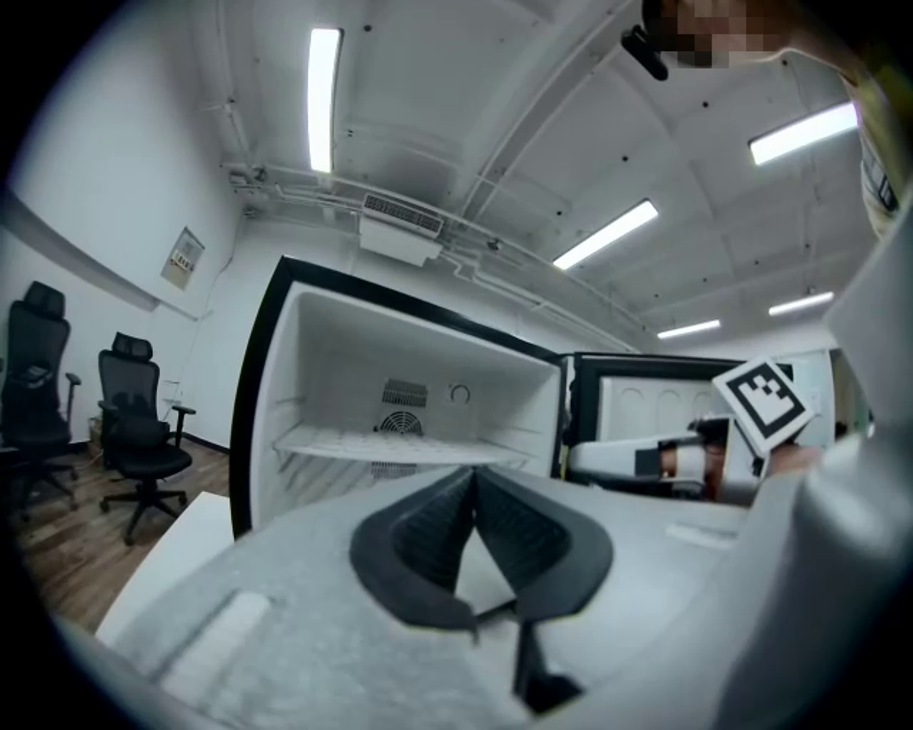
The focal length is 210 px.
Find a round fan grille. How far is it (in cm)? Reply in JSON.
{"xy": [401, 422], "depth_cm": 40.3}
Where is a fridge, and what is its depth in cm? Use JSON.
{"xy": [365, 384], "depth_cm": 38.0}
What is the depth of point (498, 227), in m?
2.695
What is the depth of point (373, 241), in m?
2.299
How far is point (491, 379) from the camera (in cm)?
45.4
